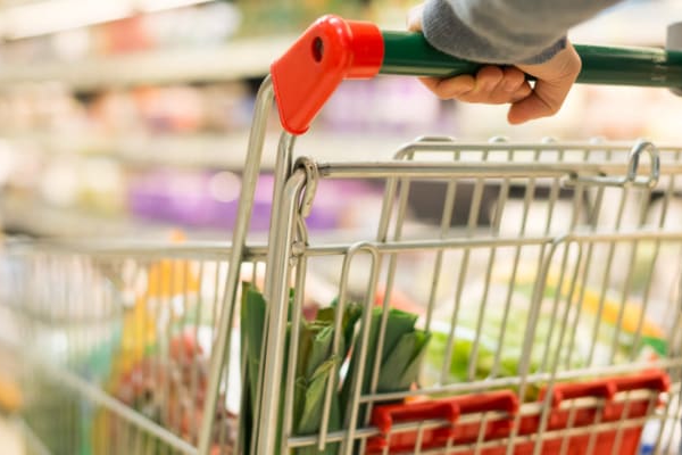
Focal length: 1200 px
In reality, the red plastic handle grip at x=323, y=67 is 0.2 ft wide.
